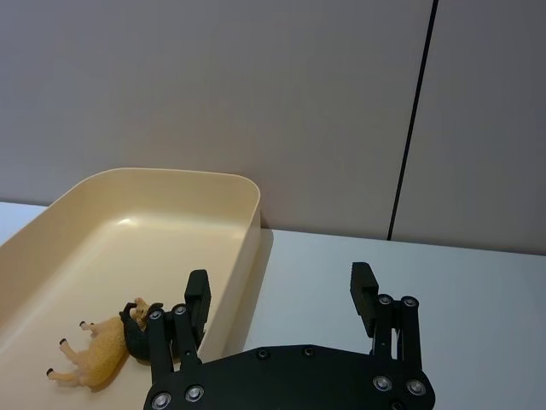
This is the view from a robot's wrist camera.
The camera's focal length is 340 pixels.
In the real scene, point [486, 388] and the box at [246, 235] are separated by 25 centimetres, point to point.
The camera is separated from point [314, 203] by 43 centimetres.
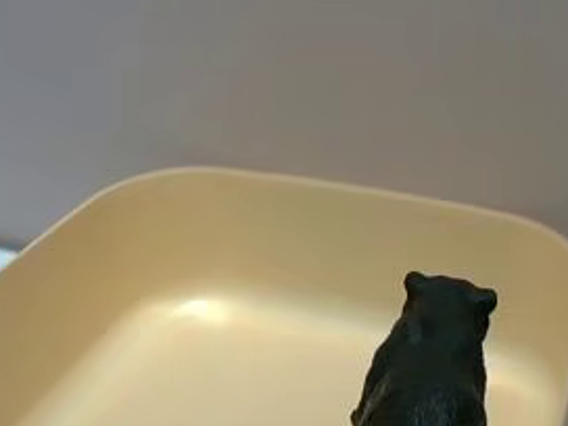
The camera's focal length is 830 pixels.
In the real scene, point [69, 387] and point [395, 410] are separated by 29 centimetres, point to point.
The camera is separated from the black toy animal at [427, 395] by 16 centimetres.
